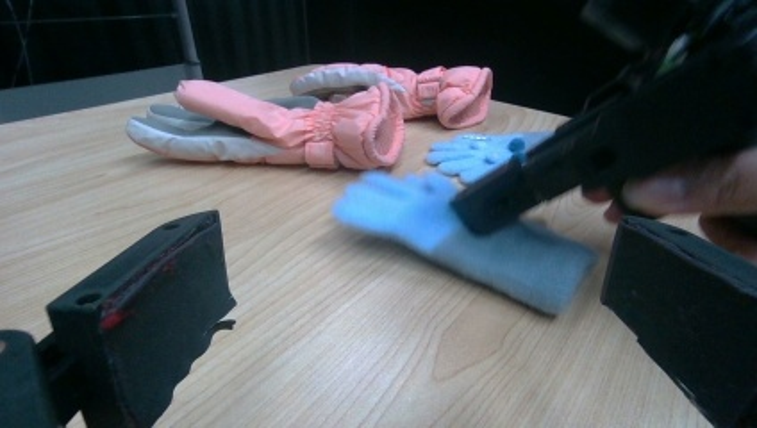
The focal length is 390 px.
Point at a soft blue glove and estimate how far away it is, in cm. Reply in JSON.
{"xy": [522, 261], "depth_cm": 18.2}
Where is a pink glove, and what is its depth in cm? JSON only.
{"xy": [349, 132], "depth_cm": 26.3}
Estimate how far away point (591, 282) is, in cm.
19.3
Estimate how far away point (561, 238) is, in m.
0.20
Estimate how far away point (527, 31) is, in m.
0.60
